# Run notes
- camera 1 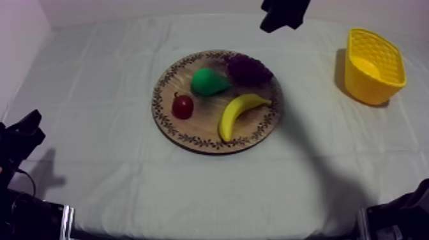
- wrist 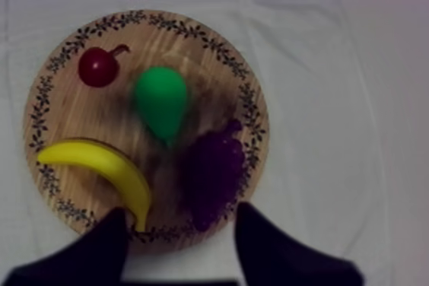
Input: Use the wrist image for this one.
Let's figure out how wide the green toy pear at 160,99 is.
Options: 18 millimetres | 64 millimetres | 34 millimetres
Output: 64 millimetres
